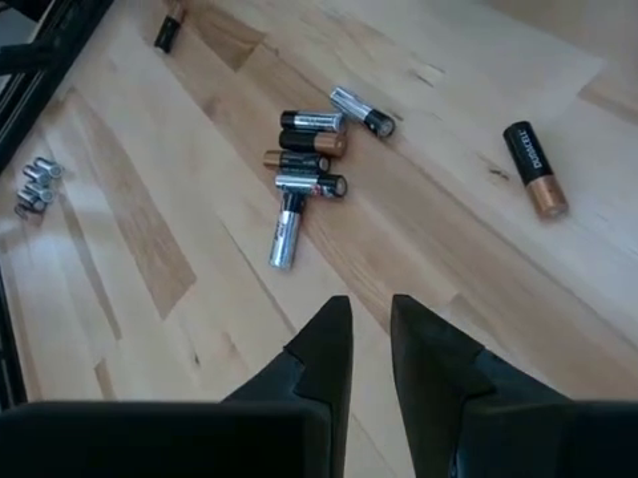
Would a gripper entering from the right border of the photo reach the dark battery at pixel x=546, y=193 sooner than one entering from the left border? Answer in JSON. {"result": "yes"}
If the image were flipped vertically, which would be further left, the copper-topped battery at pixel x=327, y=144 or the dark battery at pixel x=546, y=193? Answer in JSON. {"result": "the copper-topped battery"}
